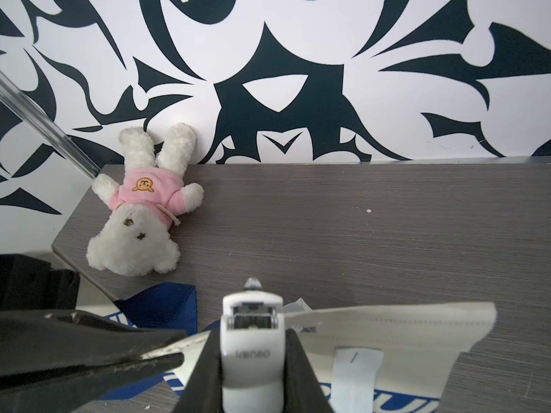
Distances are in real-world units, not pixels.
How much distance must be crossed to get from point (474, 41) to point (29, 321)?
0.500 meters

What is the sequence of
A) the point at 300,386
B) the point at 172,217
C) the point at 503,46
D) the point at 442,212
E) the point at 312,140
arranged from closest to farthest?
the point at 300,386 < the point at 503,46 < the point at 442,212 < the point at 172,217 < the point at 312,140

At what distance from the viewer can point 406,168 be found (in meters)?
0.465

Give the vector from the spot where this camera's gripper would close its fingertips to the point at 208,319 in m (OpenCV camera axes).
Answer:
(-0.104, 0.121, 0.276)

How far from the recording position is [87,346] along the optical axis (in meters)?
0.095

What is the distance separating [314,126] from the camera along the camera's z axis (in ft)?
1.509

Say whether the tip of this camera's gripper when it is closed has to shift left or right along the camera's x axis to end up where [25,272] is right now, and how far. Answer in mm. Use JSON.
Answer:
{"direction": "left", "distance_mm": 132}

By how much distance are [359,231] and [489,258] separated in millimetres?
174

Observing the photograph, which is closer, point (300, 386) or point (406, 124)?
point (300, 386)

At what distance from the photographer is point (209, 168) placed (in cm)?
56.8

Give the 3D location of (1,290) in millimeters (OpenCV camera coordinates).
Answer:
(-132, 38, 102)

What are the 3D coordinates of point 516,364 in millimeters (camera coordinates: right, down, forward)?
(277, 170, 287)

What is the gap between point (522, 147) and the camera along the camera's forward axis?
0.430 meters

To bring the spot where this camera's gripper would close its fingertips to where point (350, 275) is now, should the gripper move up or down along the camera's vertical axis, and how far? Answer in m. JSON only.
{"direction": "down", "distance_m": 0.050}

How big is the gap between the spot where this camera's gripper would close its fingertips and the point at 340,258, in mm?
317

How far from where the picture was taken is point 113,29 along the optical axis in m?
0.370

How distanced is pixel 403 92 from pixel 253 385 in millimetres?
441

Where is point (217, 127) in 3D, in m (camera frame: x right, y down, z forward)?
(-0.129, -0.160, 0.497)

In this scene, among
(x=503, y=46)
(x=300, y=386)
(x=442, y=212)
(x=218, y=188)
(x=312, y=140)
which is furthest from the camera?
(x=218, y=188)

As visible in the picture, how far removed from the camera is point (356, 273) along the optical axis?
37.3 centimetres

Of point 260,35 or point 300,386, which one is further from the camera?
point 260,35

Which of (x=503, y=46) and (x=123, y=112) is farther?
(x=123, y=112)

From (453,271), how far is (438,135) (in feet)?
0.737

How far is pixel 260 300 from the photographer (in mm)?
80

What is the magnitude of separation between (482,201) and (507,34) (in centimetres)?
21.8

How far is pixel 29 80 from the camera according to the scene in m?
0.465

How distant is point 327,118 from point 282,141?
0.336ft
